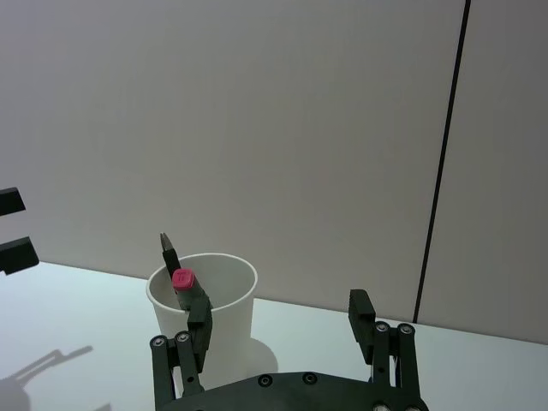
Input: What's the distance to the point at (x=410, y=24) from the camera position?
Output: It's 297 millimeters away.
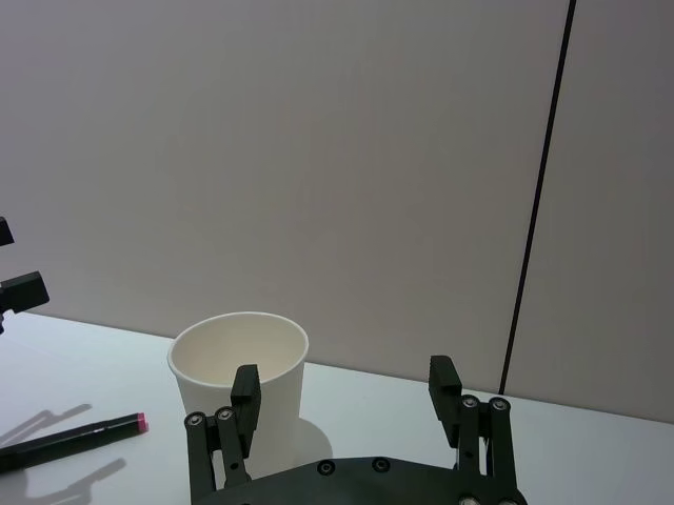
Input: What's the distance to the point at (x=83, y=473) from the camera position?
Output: It's 302 millimeters away.
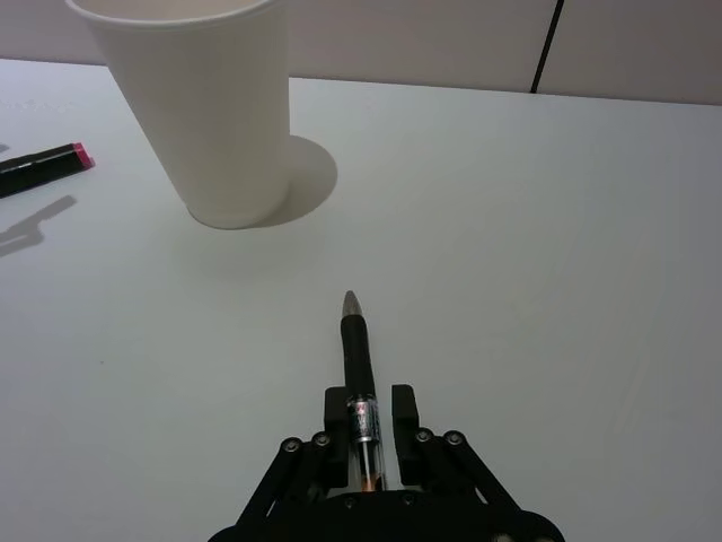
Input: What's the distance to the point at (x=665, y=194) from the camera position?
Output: It's 279 millimeters away.
